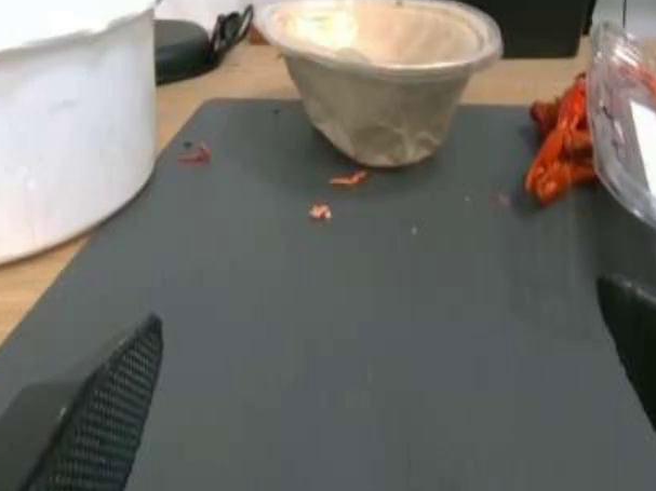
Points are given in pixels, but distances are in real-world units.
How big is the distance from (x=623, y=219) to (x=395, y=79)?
151mm

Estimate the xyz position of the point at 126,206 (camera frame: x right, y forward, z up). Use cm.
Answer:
(-13.3, 35.0, 1.9)

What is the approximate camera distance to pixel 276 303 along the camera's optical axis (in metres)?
0.27

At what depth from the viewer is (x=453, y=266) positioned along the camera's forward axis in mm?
283

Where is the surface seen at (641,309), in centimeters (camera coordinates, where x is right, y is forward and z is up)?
(6.2, 10.3, -1.0)

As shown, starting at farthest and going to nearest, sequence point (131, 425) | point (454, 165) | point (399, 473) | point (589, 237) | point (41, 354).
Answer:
point (454, 165)
point (589, 237)
point (41, 354)
point (399, 473)
point (131, 425)

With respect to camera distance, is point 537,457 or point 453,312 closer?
point 537,457

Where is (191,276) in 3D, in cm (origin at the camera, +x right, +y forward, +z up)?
(-7.4, 28.6, -1.3)

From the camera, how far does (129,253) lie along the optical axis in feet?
1.00

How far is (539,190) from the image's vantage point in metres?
0.32

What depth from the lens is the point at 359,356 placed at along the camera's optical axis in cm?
23.4

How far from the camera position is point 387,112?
32.6cm

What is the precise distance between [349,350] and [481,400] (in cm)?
6.0

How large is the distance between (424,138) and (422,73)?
65mm

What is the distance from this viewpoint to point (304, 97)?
1.206 feet

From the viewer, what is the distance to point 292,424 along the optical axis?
206 millimetres

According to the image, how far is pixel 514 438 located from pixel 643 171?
0.356 ft

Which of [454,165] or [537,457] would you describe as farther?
[454,165]

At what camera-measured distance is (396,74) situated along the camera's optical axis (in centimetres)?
29.2

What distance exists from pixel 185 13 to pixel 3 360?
0.55 m

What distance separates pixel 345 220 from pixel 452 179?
87 mm

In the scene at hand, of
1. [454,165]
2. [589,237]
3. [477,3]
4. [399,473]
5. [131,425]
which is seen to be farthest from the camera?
[477,3]
